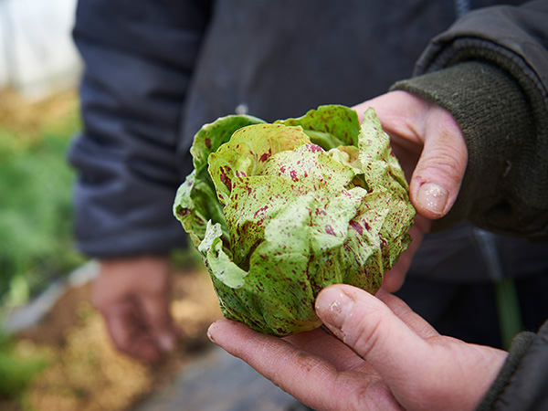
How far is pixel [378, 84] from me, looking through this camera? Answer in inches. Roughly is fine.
~17 inches
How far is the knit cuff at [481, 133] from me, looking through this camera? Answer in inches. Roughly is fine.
~13 inches
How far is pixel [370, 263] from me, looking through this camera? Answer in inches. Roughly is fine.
~12 inches
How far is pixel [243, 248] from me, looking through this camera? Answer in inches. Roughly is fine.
~12 inches
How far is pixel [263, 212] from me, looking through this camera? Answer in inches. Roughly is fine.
~12 inches
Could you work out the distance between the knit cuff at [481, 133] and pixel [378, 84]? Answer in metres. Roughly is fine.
~0.11 metres
